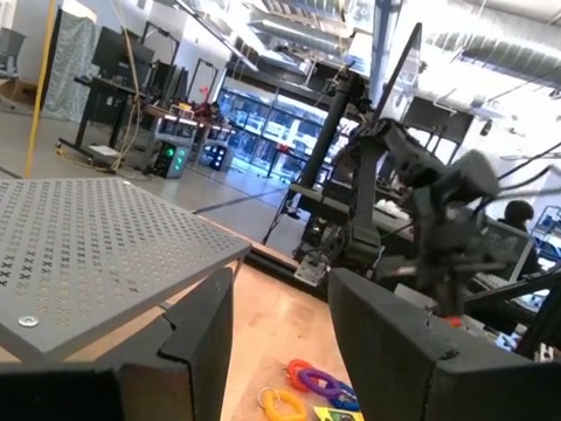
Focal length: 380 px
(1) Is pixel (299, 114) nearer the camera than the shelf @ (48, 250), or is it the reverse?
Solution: The shelf @ (48, 250) is the nearer one.
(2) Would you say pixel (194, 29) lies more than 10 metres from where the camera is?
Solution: no
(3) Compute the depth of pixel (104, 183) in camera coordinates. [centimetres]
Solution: Roughly 45.8 centimetres.
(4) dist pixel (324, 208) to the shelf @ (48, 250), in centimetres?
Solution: The distance is about 97.1 centimetres.
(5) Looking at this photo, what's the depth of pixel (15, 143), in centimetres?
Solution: The depth is 359.0 centimetres.
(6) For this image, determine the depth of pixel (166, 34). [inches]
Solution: Close to 188.1 inches.
